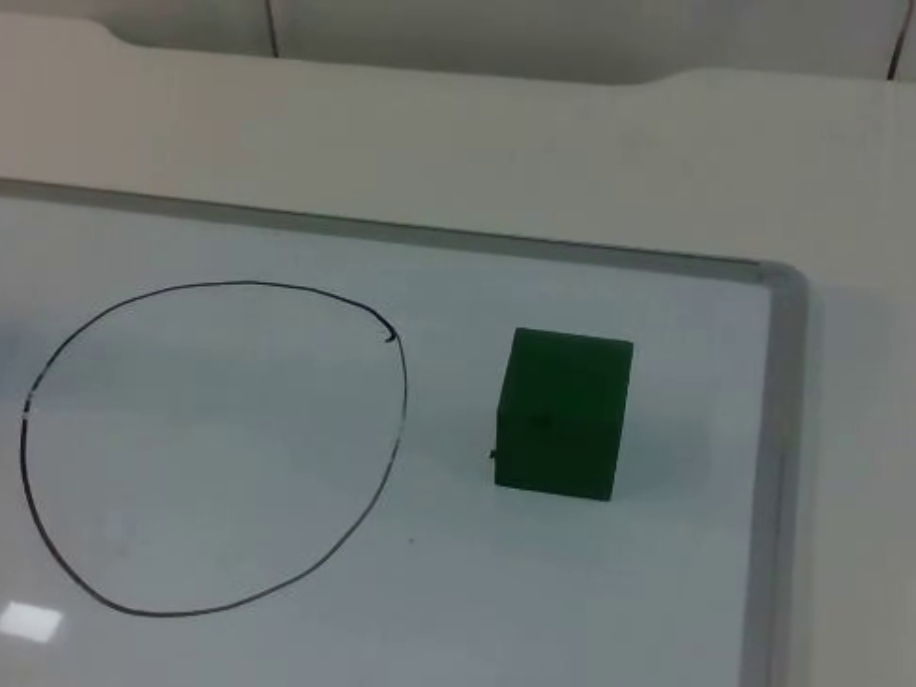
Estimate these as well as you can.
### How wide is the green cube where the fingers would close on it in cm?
4.8

